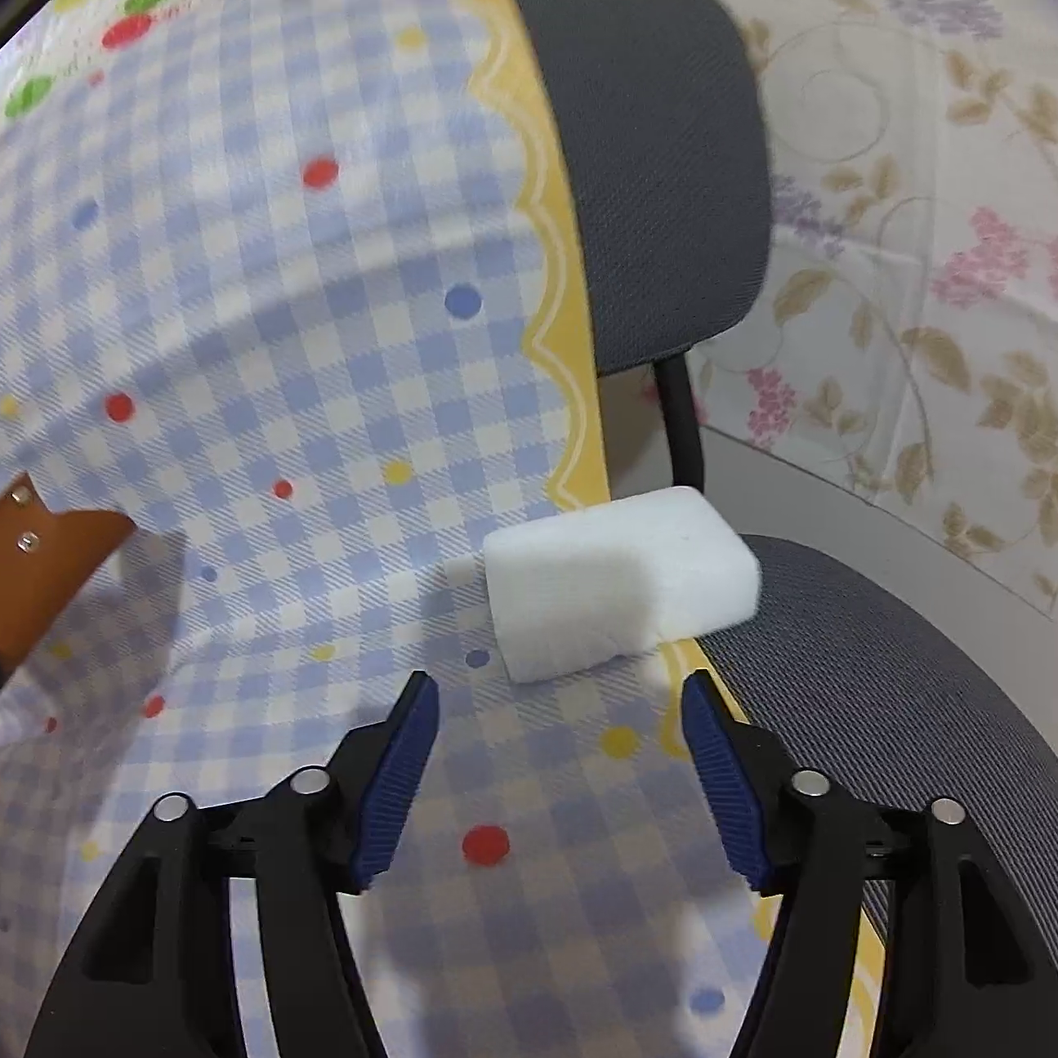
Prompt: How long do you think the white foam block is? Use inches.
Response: Approximately 4.1 in.

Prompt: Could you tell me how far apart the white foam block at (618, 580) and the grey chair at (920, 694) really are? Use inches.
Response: Approximately 5.1 in.

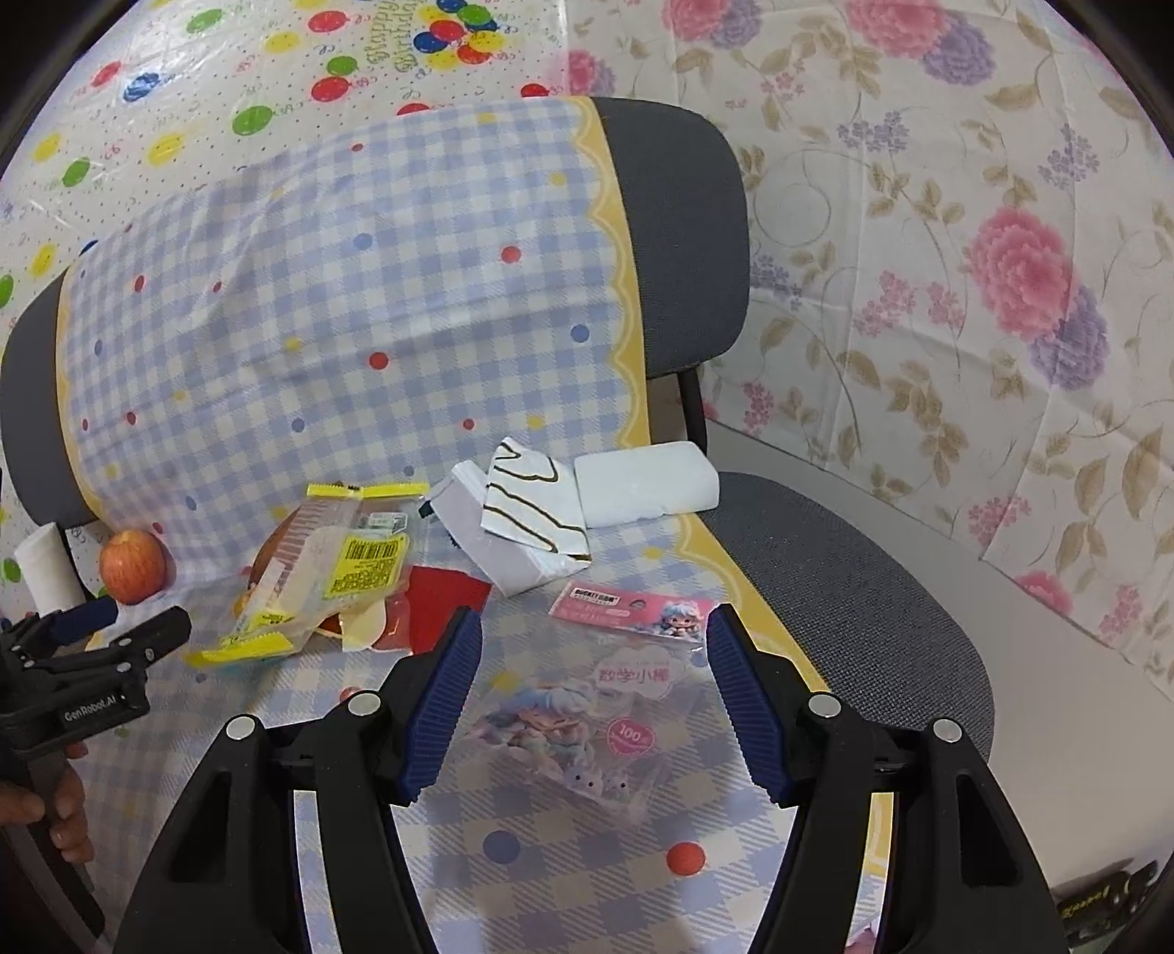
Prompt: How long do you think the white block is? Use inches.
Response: Approximately 4.0 in.

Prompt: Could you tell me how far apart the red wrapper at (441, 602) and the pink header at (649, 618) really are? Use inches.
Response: Approximately 4.9 in.

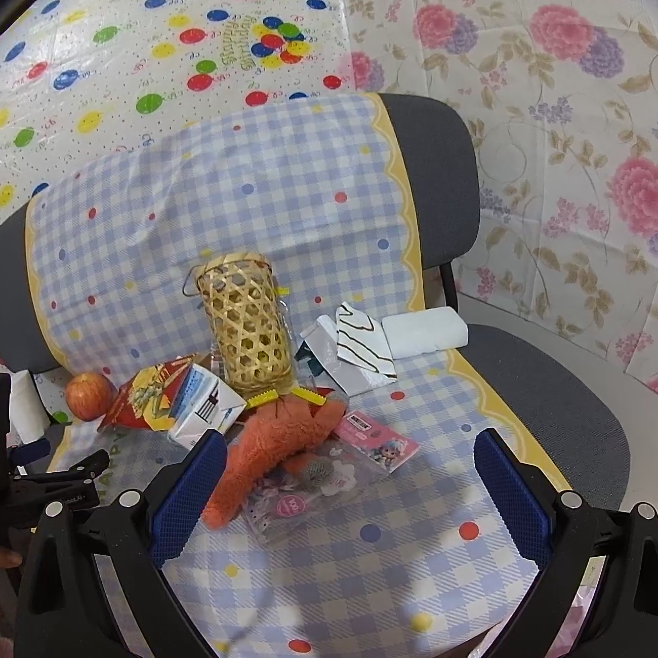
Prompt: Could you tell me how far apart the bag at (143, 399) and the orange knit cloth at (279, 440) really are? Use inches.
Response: Approximately 6.6 in.

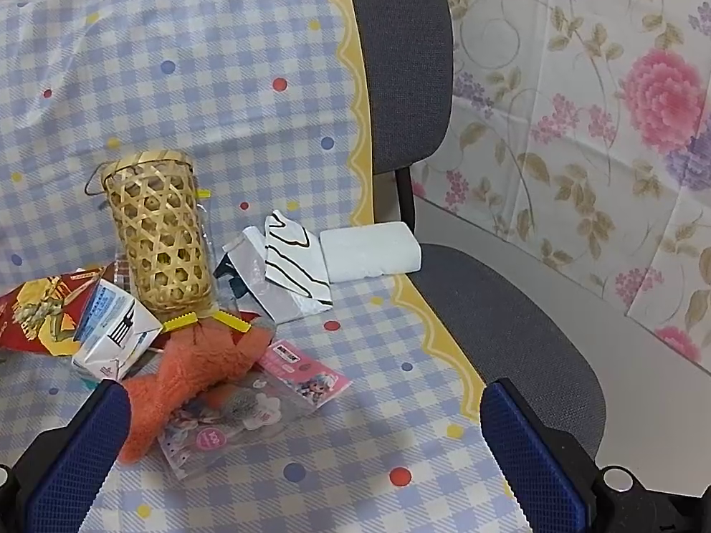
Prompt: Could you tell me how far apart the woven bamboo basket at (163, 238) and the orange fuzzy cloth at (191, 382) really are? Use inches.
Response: Approximately 5.3 in.

